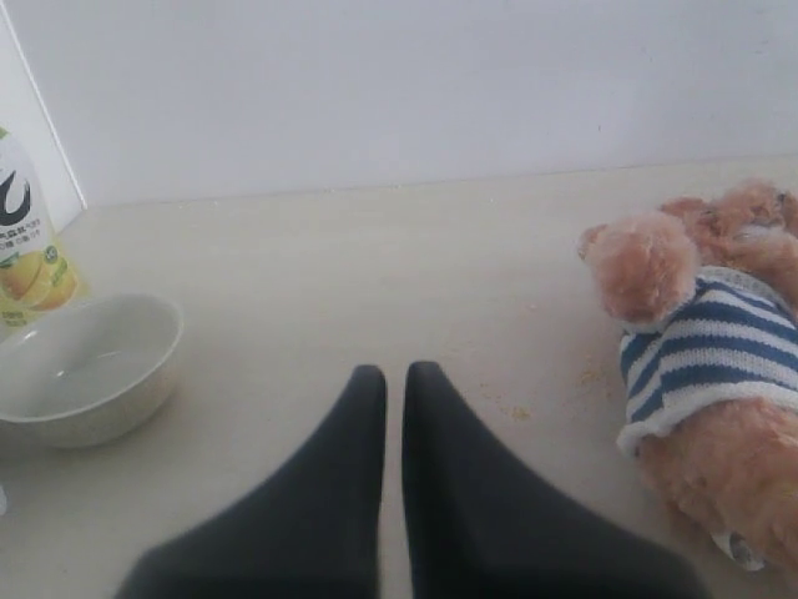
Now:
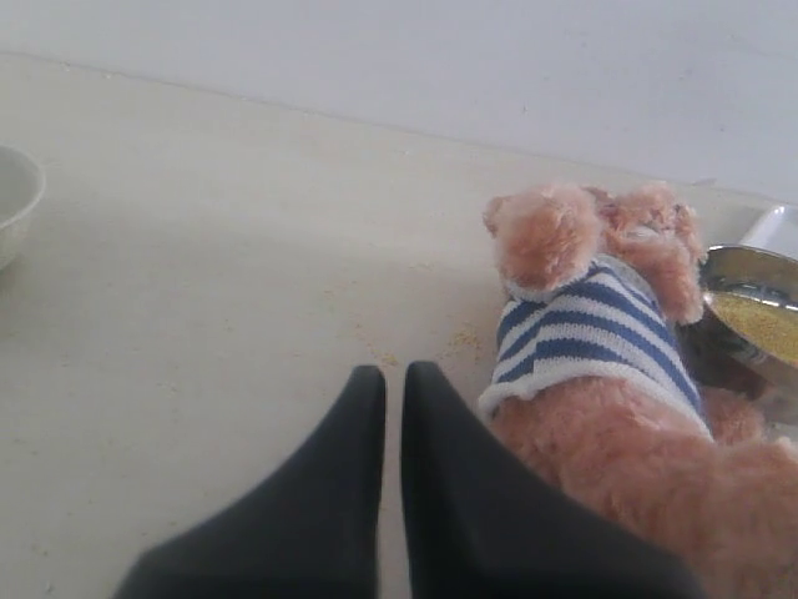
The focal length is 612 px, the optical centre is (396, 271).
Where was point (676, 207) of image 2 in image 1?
[780, 197]
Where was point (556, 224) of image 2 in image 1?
[646, 257]
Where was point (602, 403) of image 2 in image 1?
[742, 428]
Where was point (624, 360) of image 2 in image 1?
[756, 376]
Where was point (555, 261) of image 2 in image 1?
[656, 293]
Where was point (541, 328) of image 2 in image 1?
[662, 360]
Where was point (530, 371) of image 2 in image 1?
[661, 405]
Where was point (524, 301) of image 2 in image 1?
[638, 334]
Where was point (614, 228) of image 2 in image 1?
[716, 236]
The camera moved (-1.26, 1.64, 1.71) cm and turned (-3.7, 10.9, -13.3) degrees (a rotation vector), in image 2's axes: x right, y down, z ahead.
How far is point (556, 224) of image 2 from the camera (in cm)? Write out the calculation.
Match in image 1: (646, 257)
Lens distortion: small
Corrected for the turn = (646, 257) rotated by (3.7, -10.9, 13.3) degrees = (521, 261)
Shift in y = 261 - 224 = 37 px
Pixels from centre = 261 - 271 = -10 px
Depth = (focal length × move down - pixels from centre × move ahead) / shift = (612 × 1.64 - (-10) × 1.71) / 37 = (1003.68 - (-17.1)) / 37 = 1020.78 / 37 = 27.6 cm
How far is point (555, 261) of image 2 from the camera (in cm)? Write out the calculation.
Match in image 1: (656, 293)
Lens distortion: small
Corrected for the turn = (656, 293) rotated by (3.7, -10.9, 13.3) degrees = (521, 296)
Shift in y = 296 - 261 = 35 px
Pixels from centre = 296 - 271 = 25 px
Depth = (focal length × move down - pixels from centre × move ahead) / shift = (612 × 1.64 - 25 × 1.71) / 35 = (1003.68 - 42.75) / 35 = 960.93 / 35 = 27.5 cm
